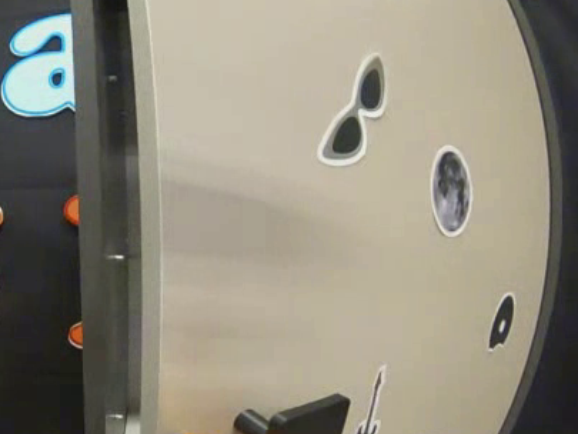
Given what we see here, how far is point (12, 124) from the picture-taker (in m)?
0.630

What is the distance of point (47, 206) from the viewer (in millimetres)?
633

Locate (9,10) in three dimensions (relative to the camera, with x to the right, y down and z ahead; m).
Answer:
(-0.440, -0.441, 0.649)

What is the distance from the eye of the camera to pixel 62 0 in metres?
0.677

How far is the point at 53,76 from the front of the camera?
2.158 feet

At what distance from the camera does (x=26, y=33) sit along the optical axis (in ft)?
2.141

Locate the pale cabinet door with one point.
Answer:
[289, 193]

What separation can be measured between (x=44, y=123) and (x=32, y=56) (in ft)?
0.481

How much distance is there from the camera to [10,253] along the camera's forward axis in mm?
612

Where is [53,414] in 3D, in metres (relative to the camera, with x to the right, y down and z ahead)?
(-0.351, 0.370, 0.617)

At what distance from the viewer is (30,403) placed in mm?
607

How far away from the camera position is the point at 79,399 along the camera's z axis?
629 millimetres

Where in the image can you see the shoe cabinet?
(102, 264)
